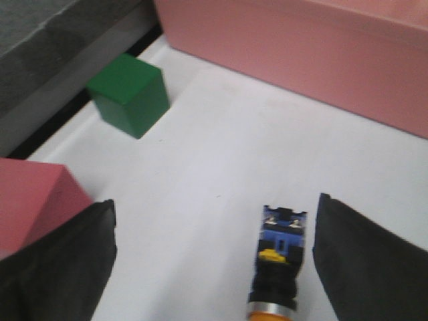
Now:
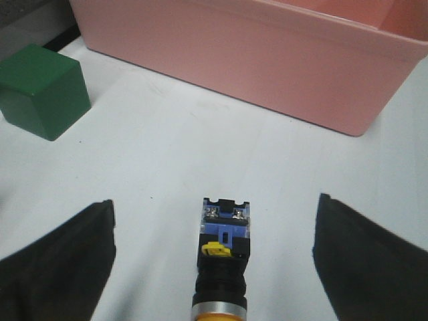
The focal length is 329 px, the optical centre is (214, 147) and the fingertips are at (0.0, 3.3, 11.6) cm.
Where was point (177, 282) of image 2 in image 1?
[236, 280]
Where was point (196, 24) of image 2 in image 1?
[268, 27]
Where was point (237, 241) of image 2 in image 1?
[291, 249]
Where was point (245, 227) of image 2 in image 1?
[300, 236]
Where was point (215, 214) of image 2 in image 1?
[273, 221]
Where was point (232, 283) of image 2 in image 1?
[283, 287]
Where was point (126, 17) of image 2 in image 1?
[204, 19]
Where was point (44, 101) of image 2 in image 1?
[132, 107]
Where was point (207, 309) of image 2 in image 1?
[260, 308]
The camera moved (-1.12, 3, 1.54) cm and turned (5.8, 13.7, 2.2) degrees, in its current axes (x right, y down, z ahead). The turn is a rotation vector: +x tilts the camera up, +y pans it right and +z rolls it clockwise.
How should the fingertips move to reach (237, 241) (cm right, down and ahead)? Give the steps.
In image 1: (291, 249)
Lens distortion: small
With the camera's turn undone = (291, 249) rotated by (-5.8, -13.7, -2.2) degrees = (217, 282)
Parallax in y = 282 - 241 = 41 px
Pixels from centre = 282 - 147 = 135 px
Depth = (focal length * move down - pixels from centre * move ahead) / parallax = (329 * 3 - 135 * 1.54) / 41 = (987 - 207.9) / 41 = 779.1 / 41 = 19.0 cm
Right of the camera = (x - centre x) * depth / focal length = (237 - 214) * 19.0 / 329 = 1.3 cm
Down from the camera = (y - centre y) * depth / focal length = (241 - 147) * 19.0 / 329 = 5.4 cm
From the fingertips = (right, down, depth) - fingertips = (1.3, 5.4, 19.0) - (0.0, 3.3, 11.6) = (1.3, 2.1, 7.4) cm
If I closed now, would that point be between the fingertips? no
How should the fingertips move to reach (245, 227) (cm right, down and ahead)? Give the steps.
In image 1: (300, 236)
Lens distortion: small
With the camera's turn undone = (300, 236) rotated by (-5.8, -13.7, -2.2) degrees = (225, 267)
Parallax in y = 267 - 227 = 40 px
Pixels from centre = 267 - 147 = 120 px
Depth = (focal length * move down - pixels from centre * move ahead) / parallax = (329 * 3 - 120 * 1.54) / 40 = (987 - 184.8) / 40 = 802.2 / 40 = 20.1 cm
Right of the camera = (x - centre x) * depth / focal length = (245 - 214) * 20.1 / 329 = 1.9 cm
Down from the camera = (y - centre y) * depth / focal length = (227 - 147) * 20.1 / 329 = 4.9 cm
From the fingertips = (right, down, depth) - fingertips = (1.9, 4.9, 20.1) - (0.0, 3.3, 11.6) = (1.9, 1.6, 8.5) cm
If I closed now, would that point be between the fingertips? no
